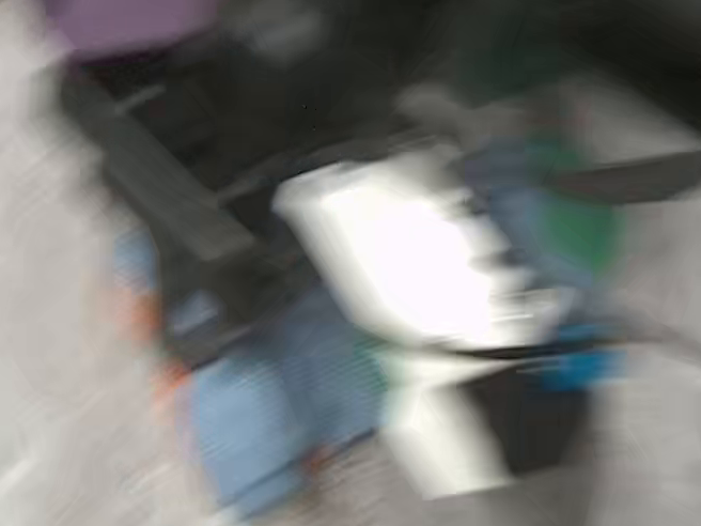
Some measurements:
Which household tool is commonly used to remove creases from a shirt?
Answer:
A clothes iron.
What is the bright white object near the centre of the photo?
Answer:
It is a pale, roughly rectangular object, but the image is too blurred to identify it with certainty.
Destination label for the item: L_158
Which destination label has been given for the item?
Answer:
The destination label given for the item is L_158.
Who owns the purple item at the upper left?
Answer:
The photo cannot show that.
camera to the spot near (264, 427) distance pls
Roughly is fine.
Answer:
257 mm
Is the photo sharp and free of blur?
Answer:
No, it is heavily blurred.
